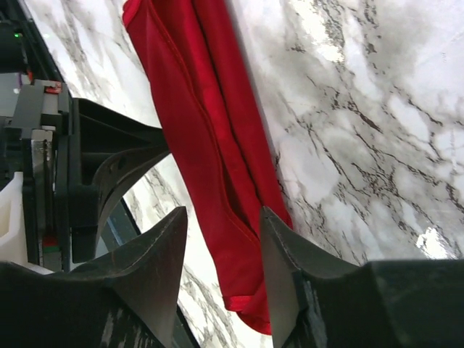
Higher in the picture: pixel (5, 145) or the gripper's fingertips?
pixel (5, 145)

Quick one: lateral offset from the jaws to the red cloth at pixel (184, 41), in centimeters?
2.2 cm to the left

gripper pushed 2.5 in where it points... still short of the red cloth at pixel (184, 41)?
yes

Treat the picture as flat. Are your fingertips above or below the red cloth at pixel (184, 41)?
below

